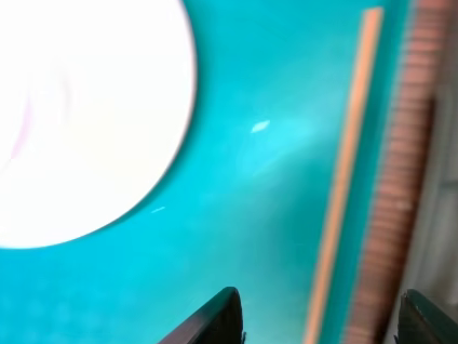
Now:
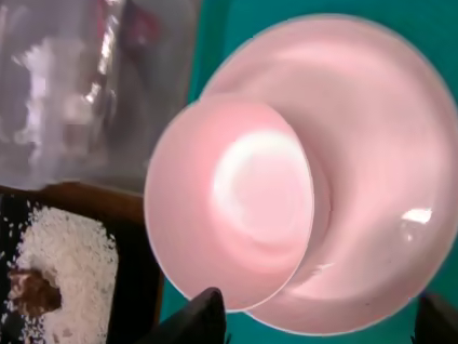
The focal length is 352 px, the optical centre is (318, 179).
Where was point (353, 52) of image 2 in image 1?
out of view
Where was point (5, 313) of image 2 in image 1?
out of view
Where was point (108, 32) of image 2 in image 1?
out of view
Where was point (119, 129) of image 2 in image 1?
out of view
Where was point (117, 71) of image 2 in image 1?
out of view
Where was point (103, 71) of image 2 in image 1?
out of view
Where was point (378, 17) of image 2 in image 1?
out of view
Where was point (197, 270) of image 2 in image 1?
out of view
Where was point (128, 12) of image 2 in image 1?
out of view
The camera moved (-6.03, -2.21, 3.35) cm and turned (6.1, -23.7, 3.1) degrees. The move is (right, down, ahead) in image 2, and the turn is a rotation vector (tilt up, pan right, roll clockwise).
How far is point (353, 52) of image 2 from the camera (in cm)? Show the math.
In image 1: out of view, so can't triangulate
Depth by eye: about 20.2 cm
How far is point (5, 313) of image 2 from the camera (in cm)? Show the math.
In image 1: out of view, so can't triangulate
Depth by eye: about 36.7 cm
